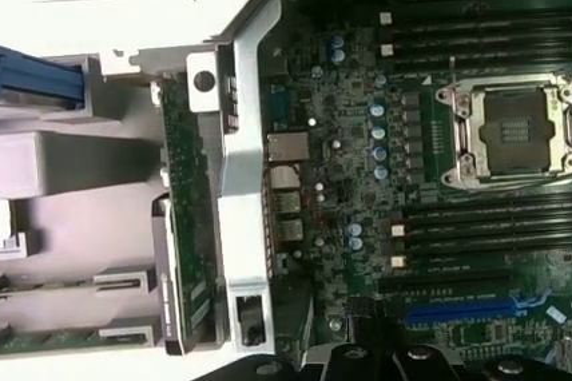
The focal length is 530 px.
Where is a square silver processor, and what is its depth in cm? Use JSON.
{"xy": [515, 120], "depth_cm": 35.1}
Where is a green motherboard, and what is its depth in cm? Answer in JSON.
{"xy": [508, 179], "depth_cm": 35.1}
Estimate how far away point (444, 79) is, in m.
0.35
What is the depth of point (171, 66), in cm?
26.1
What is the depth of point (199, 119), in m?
0.36
